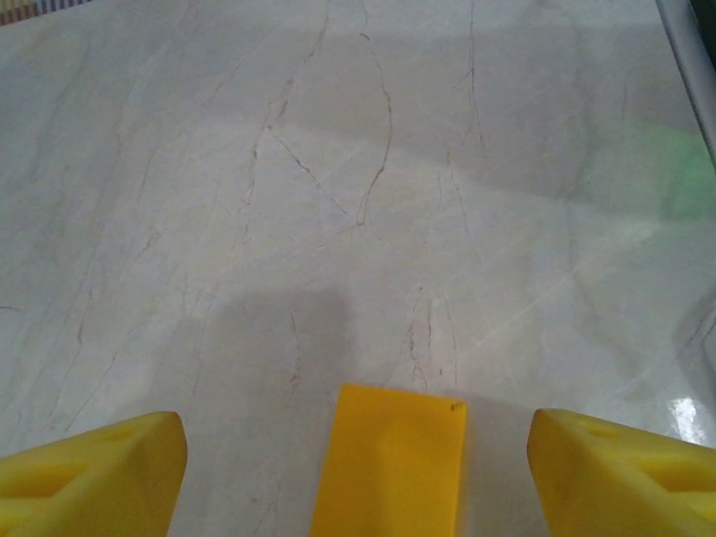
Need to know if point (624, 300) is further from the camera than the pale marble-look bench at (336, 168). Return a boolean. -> False
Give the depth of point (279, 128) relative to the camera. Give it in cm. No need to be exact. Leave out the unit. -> 22
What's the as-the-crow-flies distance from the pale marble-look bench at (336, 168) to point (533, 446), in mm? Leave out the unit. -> 139
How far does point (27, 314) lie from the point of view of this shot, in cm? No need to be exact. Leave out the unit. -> 21
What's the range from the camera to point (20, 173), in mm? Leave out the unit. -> 271
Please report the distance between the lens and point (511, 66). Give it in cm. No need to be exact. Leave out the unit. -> 19
